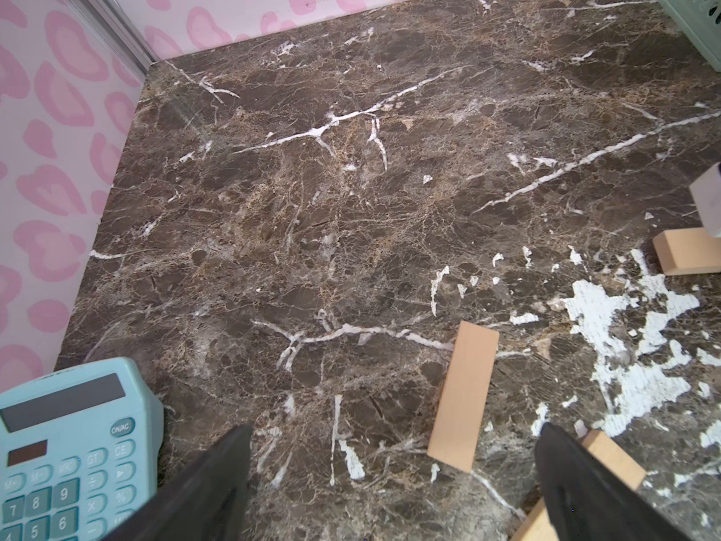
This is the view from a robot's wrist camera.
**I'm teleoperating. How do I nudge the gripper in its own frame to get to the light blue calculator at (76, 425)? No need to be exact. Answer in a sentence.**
Move 9 inches to the left, 4 inches down and 3 inches forward.

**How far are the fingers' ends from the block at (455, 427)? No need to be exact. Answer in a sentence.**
The block at (455, 427) is 5 inches away.

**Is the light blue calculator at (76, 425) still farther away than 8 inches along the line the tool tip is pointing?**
no

